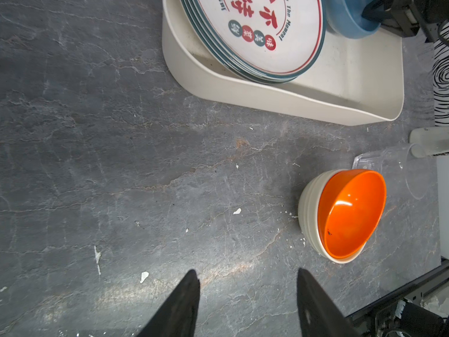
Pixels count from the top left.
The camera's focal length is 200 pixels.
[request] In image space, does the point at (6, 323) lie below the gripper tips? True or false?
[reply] True
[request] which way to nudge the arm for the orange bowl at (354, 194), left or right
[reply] Right
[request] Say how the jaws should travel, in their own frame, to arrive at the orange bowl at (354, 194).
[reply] Right by 14.9 centimetres; down by 6.9 centimetres; forward by 16.6 centimetres
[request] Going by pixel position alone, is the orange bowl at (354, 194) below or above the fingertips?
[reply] Above
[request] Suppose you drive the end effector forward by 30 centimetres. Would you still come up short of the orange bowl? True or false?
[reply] False
